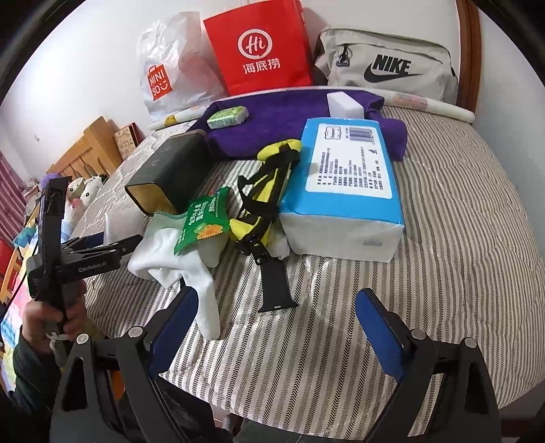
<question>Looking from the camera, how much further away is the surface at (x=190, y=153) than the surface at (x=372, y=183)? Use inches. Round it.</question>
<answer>4 inches</answer>
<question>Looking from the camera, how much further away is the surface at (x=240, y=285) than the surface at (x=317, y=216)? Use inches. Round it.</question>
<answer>2 inches</answer>
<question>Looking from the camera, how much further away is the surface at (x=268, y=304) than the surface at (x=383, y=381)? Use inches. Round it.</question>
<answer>2 inches</answer>
